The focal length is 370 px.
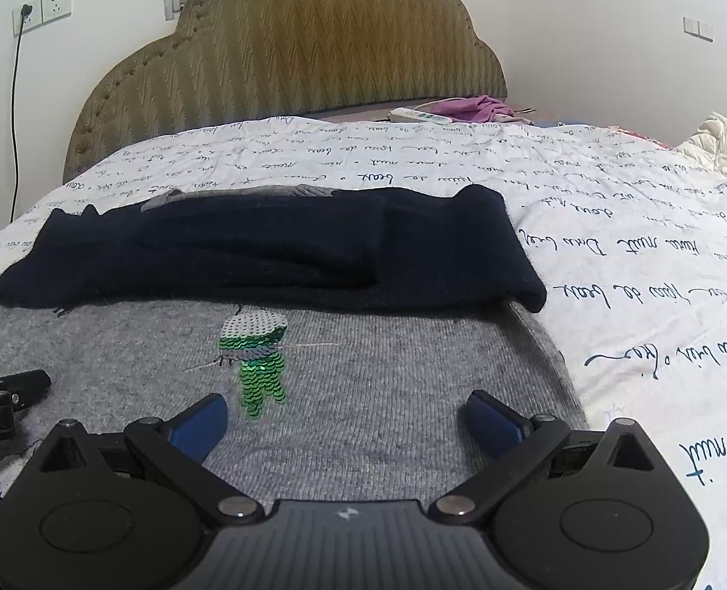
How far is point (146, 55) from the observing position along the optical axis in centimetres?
69.1

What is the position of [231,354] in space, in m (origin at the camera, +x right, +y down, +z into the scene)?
(-0.061, 0.028, 0.163)

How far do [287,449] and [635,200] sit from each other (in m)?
0.45

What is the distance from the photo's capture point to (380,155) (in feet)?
1.48

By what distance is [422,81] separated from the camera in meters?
1.39

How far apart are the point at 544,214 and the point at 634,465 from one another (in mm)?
263

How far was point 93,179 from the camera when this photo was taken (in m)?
0.49

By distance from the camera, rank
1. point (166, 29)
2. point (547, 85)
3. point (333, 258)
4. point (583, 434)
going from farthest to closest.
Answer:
point (547, 85), point (166, 29), point (333, 258), point (583, 434)

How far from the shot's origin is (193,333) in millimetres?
175

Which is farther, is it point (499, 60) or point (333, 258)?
point (499, 60)

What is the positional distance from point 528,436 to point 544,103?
7.261ft

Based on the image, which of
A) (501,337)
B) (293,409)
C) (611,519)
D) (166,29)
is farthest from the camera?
(166,29)

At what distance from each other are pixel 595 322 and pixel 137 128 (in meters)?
1.03

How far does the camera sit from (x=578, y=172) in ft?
1.40

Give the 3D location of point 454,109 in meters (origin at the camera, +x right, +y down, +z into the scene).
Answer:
(0.256, -0.516, 0.920)

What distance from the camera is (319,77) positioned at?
1.07m

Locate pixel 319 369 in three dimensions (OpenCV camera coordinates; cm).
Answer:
(-1.9, 3.2, 15.5)

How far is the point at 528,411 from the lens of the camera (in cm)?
12.7

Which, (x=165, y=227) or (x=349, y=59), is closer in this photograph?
(x=165, y=227)

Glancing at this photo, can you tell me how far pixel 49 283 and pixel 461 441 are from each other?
29.2cm

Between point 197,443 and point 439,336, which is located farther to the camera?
point 439,336

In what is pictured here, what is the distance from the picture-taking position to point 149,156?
0.57 m

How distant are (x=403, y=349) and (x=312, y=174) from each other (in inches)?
11.28
